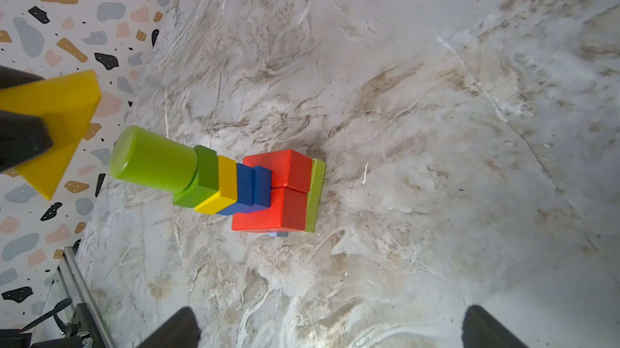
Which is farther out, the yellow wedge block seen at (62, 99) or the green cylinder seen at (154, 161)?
The green cylinder.

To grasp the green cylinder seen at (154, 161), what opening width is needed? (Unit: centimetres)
2.8 cm.

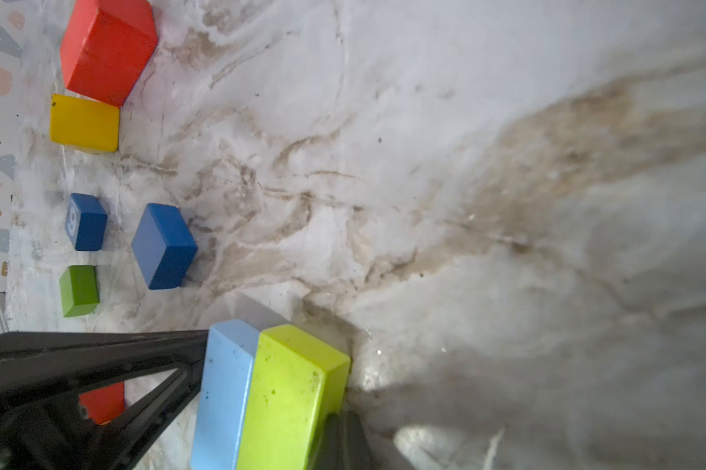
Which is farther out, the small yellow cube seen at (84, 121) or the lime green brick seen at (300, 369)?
The small yellow cube.

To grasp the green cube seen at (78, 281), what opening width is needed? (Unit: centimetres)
2.7 cm.

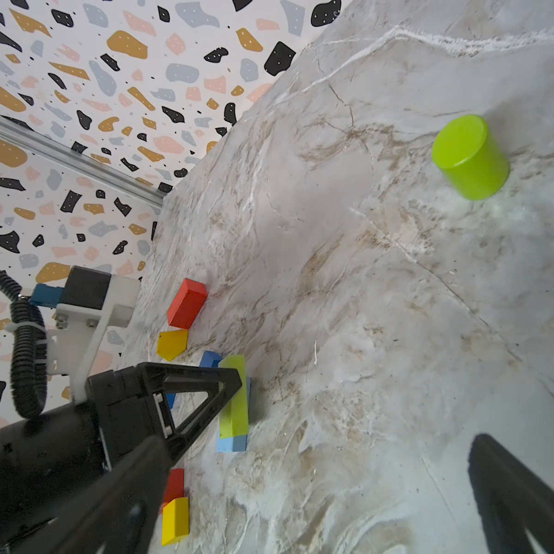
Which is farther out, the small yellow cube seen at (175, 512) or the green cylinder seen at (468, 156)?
The small yellow cube.

